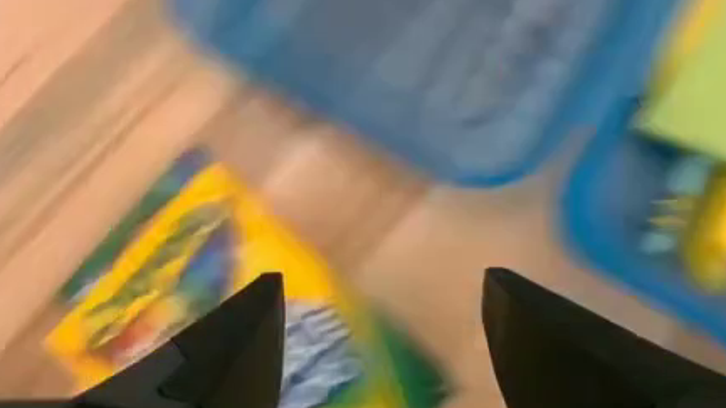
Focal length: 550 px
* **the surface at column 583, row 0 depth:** 8in
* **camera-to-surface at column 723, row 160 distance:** 7in
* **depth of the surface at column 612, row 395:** 3in
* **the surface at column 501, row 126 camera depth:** 8in
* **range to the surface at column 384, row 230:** 7in
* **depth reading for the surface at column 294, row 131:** 8in
